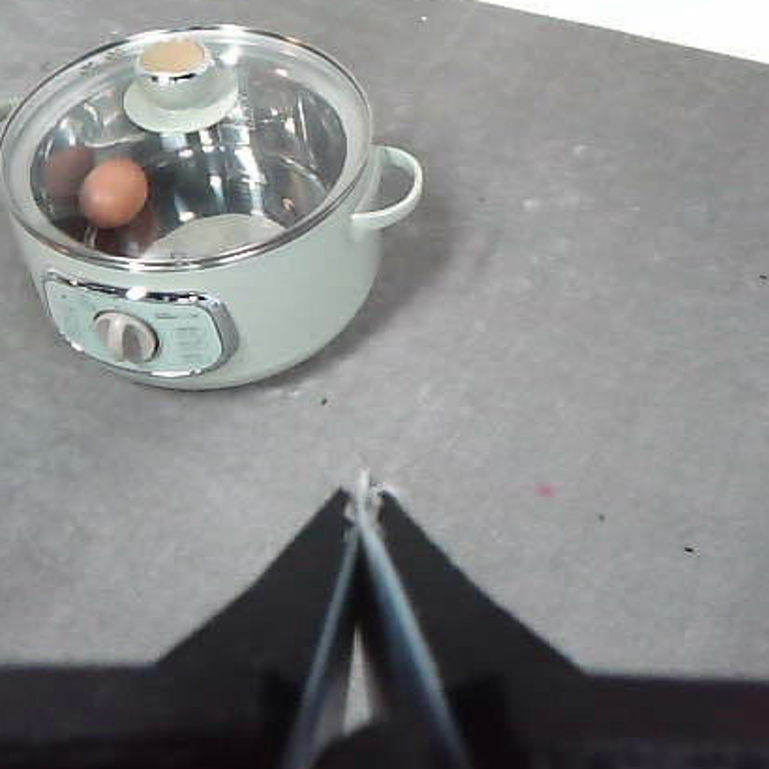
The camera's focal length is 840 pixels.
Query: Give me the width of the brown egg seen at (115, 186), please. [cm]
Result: 5.1
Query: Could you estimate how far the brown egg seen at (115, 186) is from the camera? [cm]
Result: 58.9
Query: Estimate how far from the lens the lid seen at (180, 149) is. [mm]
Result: 607
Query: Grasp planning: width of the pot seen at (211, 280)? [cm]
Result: 23.4
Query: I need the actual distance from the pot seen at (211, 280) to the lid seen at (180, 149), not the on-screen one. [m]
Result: 0.168
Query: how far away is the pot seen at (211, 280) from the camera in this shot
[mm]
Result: 482
